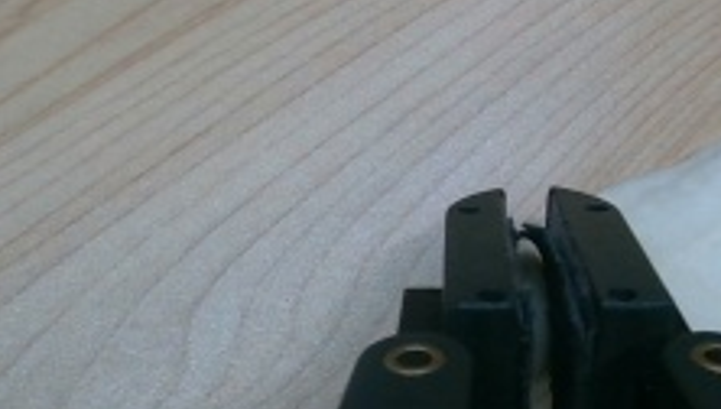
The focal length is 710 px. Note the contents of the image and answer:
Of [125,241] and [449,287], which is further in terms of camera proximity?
[125,241]

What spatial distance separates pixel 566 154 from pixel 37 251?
0.088m

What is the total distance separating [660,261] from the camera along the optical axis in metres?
0.097

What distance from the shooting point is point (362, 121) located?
0.415 ft

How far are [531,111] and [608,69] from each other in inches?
0.70

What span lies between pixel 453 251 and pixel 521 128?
0.138 ft

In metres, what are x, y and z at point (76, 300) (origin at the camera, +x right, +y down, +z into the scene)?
(-0.043, 0.015, 0.116)

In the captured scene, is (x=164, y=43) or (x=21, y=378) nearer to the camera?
(x=21, y=378)

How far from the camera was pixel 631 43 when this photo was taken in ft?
0.424

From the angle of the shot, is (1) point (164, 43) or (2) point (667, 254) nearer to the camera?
(2) point (667, 254)

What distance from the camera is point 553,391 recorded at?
0.087m

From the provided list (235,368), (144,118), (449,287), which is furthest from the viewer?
(144,118)

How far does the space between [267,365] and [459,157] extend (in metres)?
0.047

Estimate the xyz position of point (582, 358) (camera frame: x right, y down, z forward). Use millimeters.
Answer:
(25, 18, 77)

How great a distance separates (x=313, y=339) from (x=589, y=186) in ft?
0.170

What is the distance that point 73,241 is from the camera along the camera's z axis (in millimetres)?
121

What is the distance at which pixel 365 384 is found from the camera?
0.230ft

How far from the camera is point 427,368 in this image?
73 millimetres

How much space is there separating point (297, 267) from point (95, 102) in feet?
0.158

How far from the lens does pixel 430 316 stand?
0.091 m

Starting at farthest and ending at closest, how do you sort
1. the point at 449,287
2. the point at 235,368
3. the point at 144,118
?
the point at 144,118, the point at 235,368, the point at 449,287

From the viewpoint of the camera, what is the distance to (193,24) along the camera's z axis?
0.457 feet

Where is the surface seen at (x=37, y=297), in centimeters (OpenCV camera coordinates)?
(-4.9, 1.5, 11.7)
